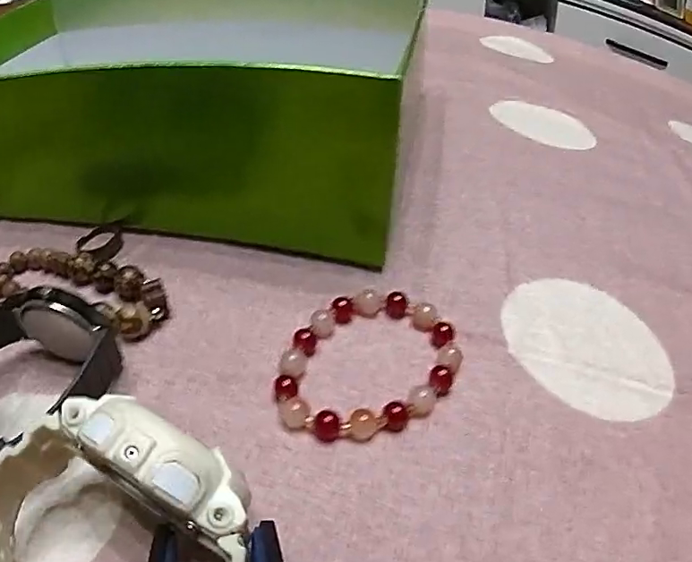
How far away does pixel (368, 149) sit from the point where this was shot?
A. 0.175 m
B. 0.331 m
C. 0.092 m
A. 0.175 m
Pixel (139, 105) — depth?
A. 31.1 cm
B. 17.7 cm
B. 17.7 cm
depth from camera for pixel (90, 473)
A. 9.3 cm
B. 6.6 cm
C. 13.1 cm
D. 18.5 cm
C. 13.1 cm
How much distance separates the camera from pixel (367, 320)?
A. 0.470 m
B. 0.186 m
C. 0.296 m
B. 0.186 m
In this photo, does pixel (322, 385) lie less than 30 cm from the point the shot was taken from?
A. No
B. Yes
B. Yes
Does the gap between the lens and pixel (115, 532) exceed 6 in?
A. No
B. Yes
A. No
